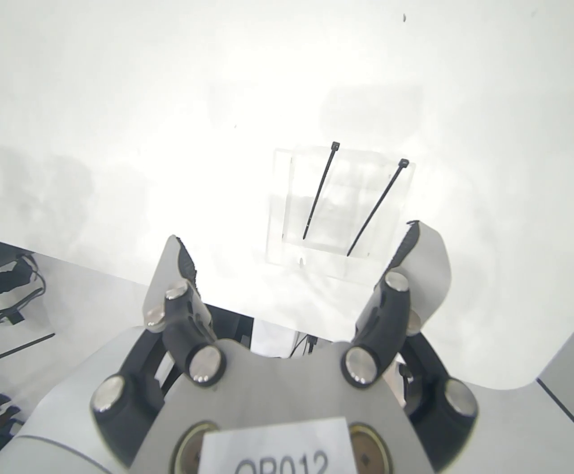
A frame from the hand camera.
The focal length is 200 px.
Let me know whether point [142, 212] is farther from the camera than 6 in. (yes/no) -> Yes
Let me know whether point [66, 119] is farther from the camera than 5 in. (yes/no) -> Yes
Let me know whether point [120, 243] is farther from the camera than 20 in. (yes/no) -> No
